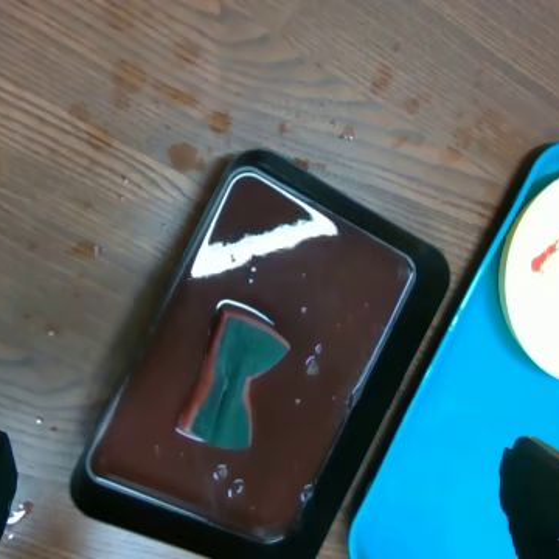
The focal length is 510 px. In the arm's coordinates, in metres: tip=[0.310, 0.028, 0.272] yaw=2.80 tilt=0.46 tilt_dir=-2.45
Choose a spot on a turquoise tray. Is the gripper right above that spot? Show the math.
Turquoise tray: at (486, 401)
Spot straight below the gripper: (163, 303)
Offset right in the picture ~ 0.274 m
Offset up in the picture ~ -0.089 m
Picture right, in the arm's axes = (cos(yaw), sin(yaw)) = (cos(2.80), sin(2.80)) = (-0.942, 0.335)
Picture up, in the arm's axes = (-sin(yaw), cos(yaw)) = (-0.335, -0.942)
Move = offset right * picture right + offset up * picture up = 0.274 * (-0.942, 0.335) + (-0.089) * (-0.335, -0.942) = (-0.228, 0.176) m
New position = tip + move = (0.310, 0.028) + (-0.228, 0.176) = (0.082, 0.204) m
Distance to move = sqrt((-0.228)**2 + 0.176**2) = 0.288 m
Lined up (within 0.02 m)? 0.288 >= 0.02, so no
